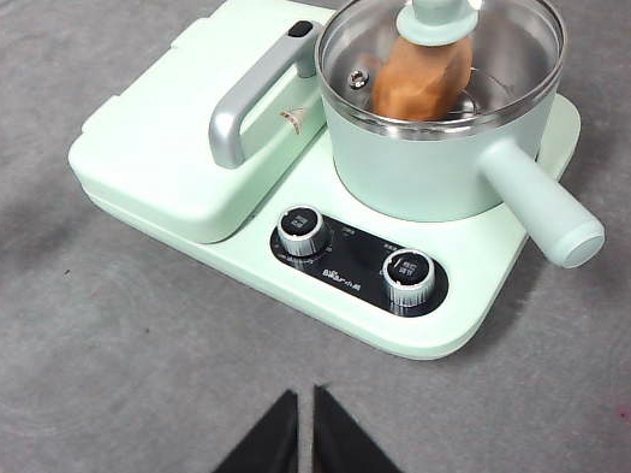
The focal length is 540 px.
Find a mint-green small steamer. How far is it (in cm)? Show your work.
Pixel: (446, 170)
Edge pixels: (334, 155), (549, 114)
Apparent size = sqrt((549 - 334)^2 + (155 - 114)^2) = 219 px
Physical size: about 14.3 cm
Distance from the camera = focal length * physical size / apparent size = 540 * 14.3 / 219 = 35.3 cm
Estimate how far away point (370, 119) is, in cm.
33.1
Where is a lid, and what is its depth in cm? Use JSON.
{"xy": [518, 35], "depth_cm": 36.4}
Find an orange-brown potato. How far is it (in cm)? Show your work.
Pixel: (420, 83)
Edge pixels: (376, 78), (469, 78)
Apparent size = 469 - 376 = 93 px
Physical size: about 6.5 cm
Distance from the camera = focal length * physical size / apparent size = 540 * 6.5 / 93 = 37.7 cm
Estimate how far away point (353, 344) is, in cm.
40.7
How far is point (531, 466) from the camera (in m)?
0.342
